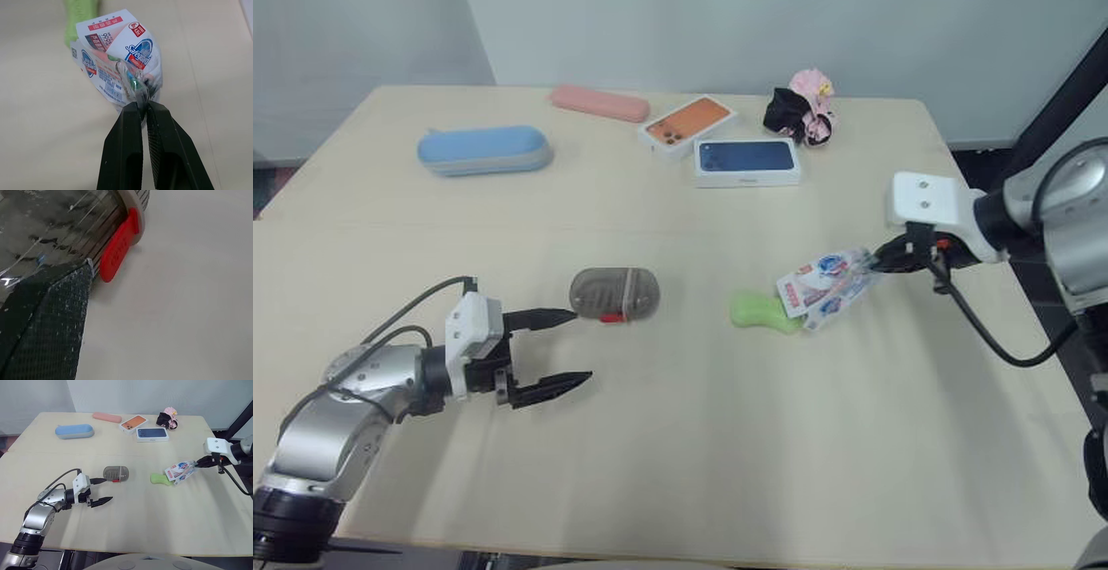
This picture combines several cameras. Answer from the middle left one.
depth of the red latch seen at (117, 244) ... 15.1 cm
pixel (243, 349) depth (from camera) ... 14.1 cm
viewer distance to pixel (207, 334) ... 14.9 cm
